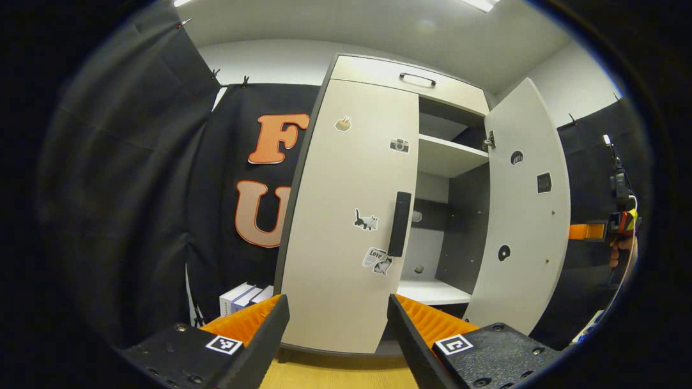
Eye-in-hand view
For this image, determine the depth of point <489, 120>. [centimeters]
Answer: 45.8 centimeters
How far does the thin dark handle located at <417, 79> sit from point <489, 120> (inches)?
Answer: 10.1 inches
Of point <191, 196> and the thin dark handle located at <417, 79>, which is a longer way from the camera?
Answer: point <191, 196>
